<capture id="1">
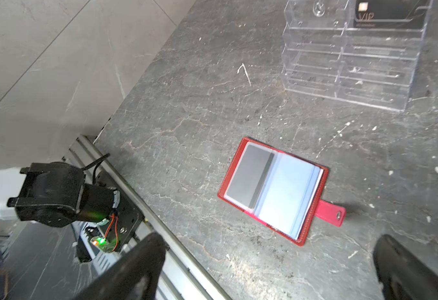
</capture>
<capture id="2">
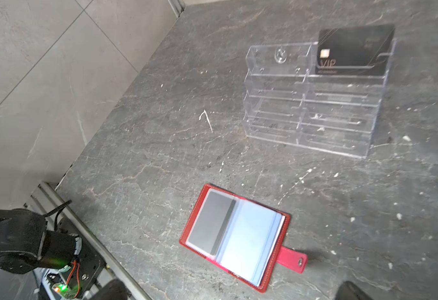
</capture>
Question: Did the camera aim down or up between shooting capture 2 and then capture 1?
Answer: down

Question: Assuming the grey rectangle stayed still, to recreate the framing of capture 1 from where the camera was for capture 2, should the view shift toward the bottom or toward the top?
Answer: toward the bottom

